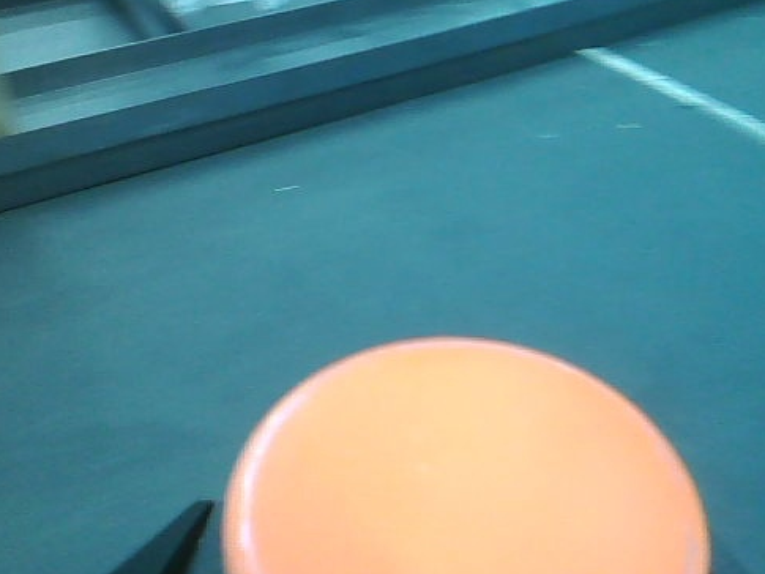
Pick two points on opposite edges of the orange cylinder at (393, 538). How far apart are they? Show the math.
Physical size ≈ 5.4 cm
Opposite edges: (223, 538), (709, 538)
Size in pixels = 709 - 223 = 486 px
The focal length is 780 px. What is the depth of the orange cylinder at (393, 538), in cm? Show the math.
Distance = focal length × physical size / size in pixels = 780 × 5.4 / 486 = 8.7 cm
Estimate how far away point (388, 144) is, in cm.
90.5
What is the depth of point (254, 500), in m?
0.087
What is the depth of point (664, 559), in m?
0.085
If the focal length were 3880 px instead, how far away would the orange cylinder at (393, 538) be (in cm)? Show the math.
Distance = focal length × physical size / size in pixels = 3880 × 5.4 / 486 = 43.1 cm
